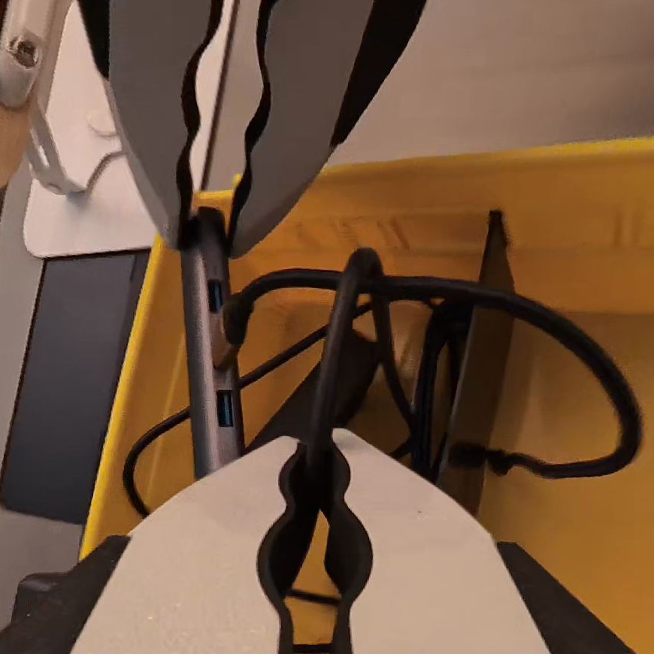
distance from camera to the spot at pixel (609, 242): 25 cm
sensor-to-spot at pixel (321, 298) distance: 36 cm
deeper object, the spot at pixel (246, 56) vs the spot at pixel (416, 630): the spot at pixel (246, 56)
